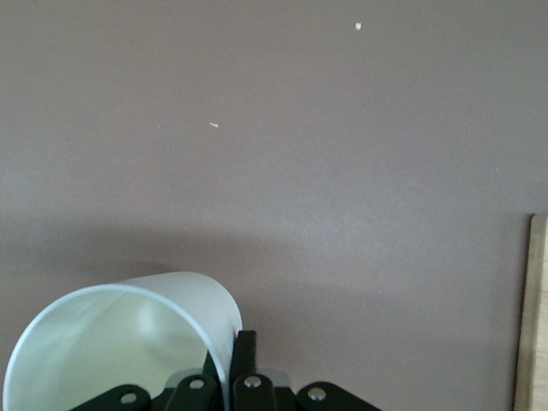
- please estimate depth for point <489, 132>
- I'd say 10.9 inches.
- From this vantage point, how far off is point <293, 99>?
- Maybe 10.9 inches.
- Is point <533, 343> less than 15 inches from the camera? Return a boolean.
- True
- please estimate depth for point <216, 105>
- About 10.8 inches from the camera.
